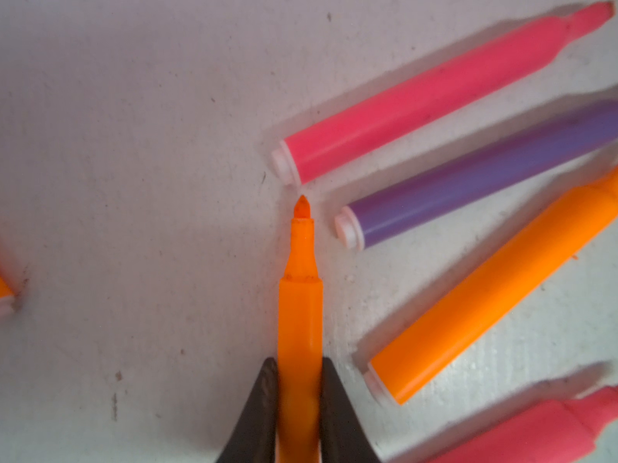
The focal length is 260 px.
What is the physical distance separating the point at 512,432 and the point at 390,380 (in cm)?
5.1

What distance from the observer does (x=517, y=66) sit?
8.5 cm

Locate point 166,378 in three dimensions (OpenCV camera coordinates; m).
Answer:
(-0.054, 0.052, 0.096)

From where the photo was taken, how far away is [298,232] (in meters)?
0.09

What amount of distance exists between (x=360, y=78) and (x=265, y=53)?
3.5 centimetres

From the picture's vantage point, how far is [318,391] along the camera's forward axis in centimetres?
8.5

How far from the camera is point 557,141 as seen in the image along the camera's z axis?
8.6 centimetres

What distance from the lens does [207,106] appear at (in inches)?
3.55

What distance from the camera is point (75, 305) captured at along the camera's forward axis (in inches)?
3.62

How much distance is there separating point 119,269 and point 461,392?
13.5cm

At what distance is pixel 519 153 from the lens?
85 millimetres

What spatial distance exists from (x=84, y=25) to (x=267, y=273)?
0.10 metres

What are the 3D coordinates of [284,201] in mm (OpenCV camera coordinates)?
(-9, -10, 94)

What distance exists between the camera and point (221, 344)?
9.6cm

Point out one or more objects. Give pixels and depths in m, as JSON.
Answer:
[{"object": "orange pen", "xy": [300, 305], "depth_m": 0.083}, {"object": "worktop", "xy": [104, 160], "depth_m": 0.089}]
